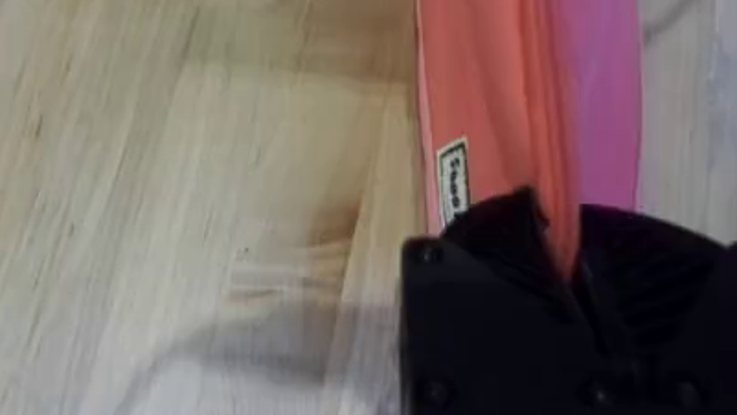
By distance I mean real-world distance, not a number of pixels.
**If I drew a straight line from pixel (374,237) to pixel (52,85), how long would it be?**
16.2 cm.

**How far off is pixel (381,140) from whoever took this picture?**
28.8 cm.

**In the actual world, pixel (381,140) is how far from pixel (374,68)?**
3.4 cm.

